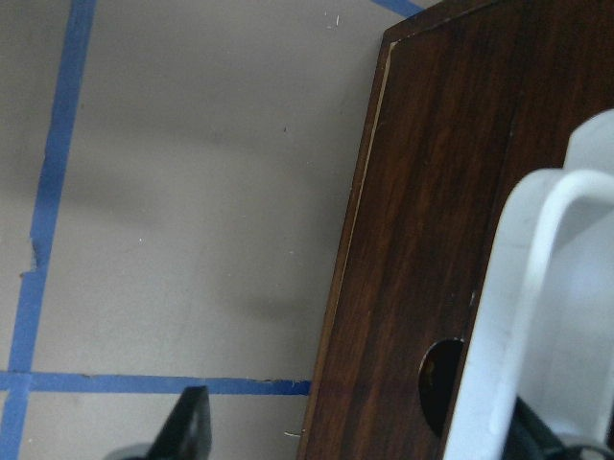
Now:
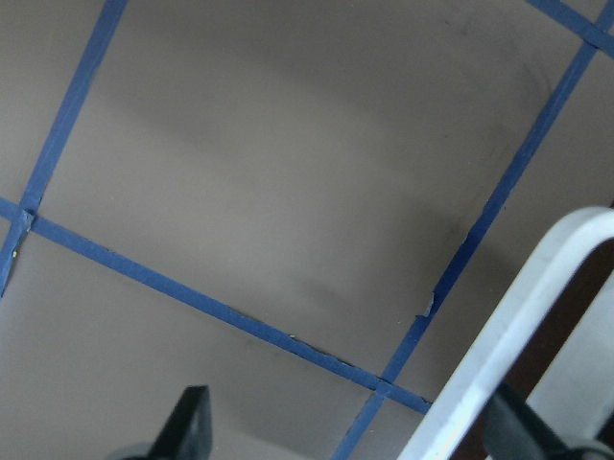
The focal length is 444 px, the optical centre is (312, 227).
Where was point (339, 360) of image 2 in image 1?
out of view
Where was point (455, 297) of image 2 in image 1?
[66, 236]
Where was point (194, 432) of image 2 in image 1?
on the gripper
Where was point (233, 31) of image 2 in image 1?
out of view
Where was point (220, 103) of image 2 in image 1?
out of view
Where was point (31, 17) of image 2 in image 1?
out of view
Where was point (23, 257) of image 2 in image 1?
out of view
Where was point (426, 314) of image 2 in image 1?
[35, 269]
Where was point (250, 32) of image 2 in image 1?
out of view
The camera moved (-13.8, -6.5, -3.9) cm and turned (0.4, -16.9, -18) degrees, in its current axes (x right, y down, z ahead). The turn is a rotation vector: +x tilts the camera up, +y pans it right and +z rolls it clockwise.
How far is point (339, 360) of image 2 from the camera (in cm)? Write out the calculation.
Same point in image 1: out of view, so can't triangulate
Depth ≈ 28.3 cm
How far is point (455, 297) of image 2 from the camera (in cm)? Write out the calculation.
Same point in image 1: (66, 236)
Lens distortion: small
Without the rotation = (66, 236) rotated by (-0.4, 16.9, 18) degrees = (223, 189)
Shift in x = 223 - 455 = -232 px
Pixels from centre = 223 - 312 = -89 px
Depth = (focal length × move right - pixels from centre × move ahead) / shift = (444 × (-13.8) - (-89) × (-3.9)) / (-232) = (-6127.2 - 347.1) / (-232) = -6474.3 / (-232) = 27.9 cm
